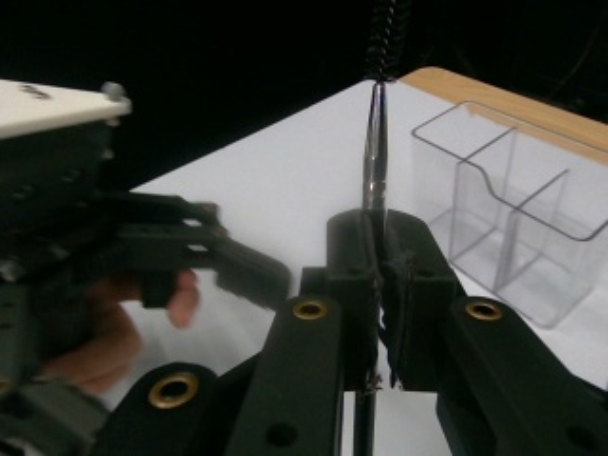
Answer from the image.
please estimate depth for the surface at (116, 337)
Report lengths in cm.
20.5 cm
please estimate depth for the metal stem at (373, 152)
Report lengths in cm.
9.8 cm
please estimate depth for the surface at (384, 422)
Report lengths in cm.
24.2 cm
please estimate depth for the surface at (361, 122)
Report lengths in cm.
49.1 cm
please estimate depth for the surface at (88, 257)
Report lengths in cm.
17.9 cm
